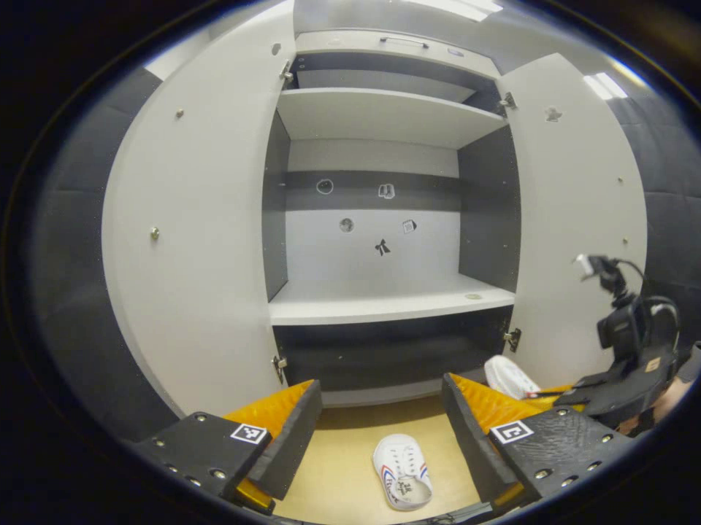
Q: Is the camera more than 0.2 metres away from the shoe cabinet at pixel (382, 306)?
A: yes
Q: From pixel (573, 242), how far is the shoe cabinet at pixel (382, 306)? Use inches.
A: 14.2 inches
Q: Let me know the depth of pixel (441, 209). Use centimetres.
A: 62.3 centimetres
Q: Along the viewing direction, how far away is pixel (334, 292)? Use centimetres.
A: 50.1 centimetres
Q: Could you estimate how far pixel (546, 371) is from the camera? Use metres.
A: 0.270 metres
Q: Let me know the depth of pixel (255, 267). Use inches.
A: 12.1 inches
